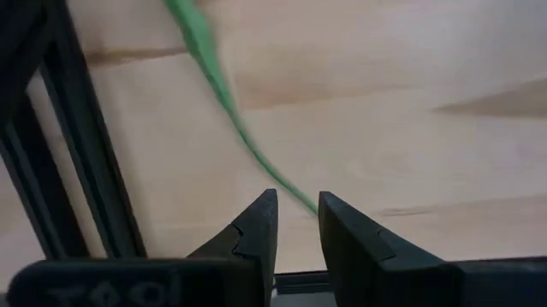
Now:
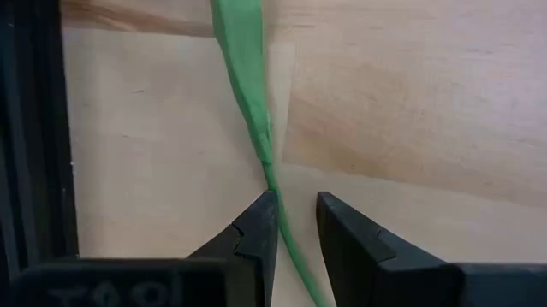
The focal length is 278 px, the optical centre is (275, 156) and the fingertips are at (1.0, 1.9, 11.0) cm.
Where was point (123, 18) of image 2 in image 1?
[126, 55]
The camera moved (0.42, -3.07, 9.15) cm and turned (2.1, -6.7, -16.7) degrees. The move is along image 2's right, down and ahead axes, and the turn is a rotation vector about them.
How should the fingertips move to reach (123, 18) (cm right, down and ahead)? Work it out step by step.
In image 1: (126, 55)
Lens distortion: small
With the camera's turn undone = (126, 55) rotated by (-2.1, 6.7, 16.7) degrees = (198, 39)
Disparity in x = 198 - 123 = 75 px
Pixels from centre = 198 - 275 = -77 px
Depth = (focal length × move right - pixels from centre × move ahead) / disparity = (278 × 0.42 - (-77) × 9.15) / 75 = (116.76 - (-704.55)) / 75 = 821.31 / 75 = 11.0 cm
Right of the camera = (x - centre x) × depth / focal length = (123 - 275) × 11.0 / 278 = -6.0 cm
Down from the camera = (y - centre y) × depth / focal length = (18 - 156) × 11.0 / 278 = -5.5 cm
From the fingertips = (right, down, depth) - fingertips = (-6.0, -5.5, 11.0) - (1.0, 1.9, 11.0) = (-7.0, -7.4, 0.0) cm
Is that point where the fingertips would close? no
